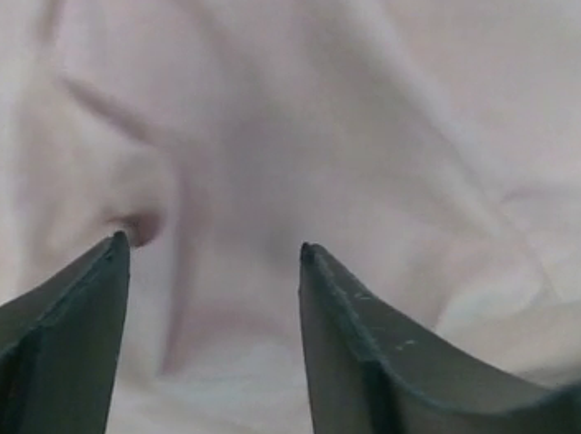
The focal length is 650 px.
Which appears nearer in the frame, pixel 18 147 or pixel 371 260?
pixel 18 147

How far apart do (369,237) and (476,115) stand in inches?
2.29

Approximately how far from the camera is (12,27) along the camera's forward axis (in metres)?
0.188

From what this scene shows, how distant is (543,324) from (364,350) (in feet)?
0.724

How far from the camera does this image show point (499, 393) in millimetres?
72

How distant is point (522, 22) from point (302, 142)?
0.089 metres

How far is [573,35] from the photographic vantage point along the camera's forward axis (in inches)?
9.29

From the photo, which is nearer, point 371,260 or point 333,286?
point 333,286

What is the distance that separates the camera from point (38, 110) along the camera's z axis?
0.199 metres

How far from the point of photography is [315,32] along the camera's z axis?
20.9 cm

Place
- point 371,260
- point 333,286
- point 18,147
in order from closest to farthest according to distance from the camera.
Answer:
point 333,286
point 18,147
point 371,260

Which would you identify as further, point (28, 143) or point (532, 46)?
point (532, 46)

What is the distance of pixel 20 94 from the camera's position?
19.6 cm

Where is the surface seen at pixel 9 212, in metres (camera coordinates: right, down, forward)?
(-0.095, -0.001, 0.211)

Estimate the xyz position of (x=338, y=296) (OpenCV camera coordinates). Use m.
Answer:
(0.008, 0.013, 0.110)

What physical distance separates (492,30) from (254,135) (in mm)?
91

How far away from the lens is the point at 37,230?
214mm

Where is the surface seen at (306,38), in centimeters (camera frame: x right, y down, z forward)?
(0.5, -5.9, 20.9)

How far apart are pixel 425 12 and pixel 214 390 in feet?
0.536

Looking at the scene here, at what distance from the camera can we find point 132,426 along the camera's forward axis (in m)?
0.258

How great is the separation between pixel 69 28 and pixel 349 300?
134 mm

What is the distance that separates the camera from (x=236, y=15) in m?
0.201

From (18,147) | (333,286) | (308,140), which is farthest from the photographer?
(308,140)
